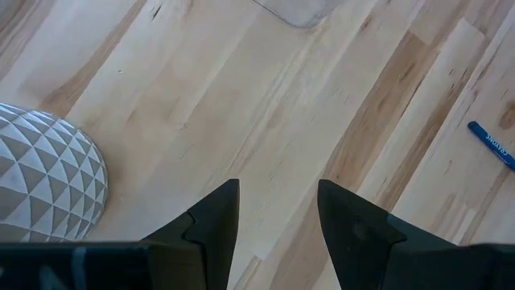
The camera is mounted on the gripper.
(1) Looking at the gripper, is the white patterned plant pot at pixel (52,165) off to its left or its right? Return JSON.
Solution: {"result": "left"}
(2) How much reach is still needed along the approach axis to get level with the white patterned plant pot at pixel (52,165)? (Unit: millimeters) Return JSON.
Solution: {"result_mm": 44}
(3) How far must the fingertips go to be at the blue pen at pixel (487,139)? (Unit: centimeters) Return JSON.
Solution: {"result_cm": 29.4}
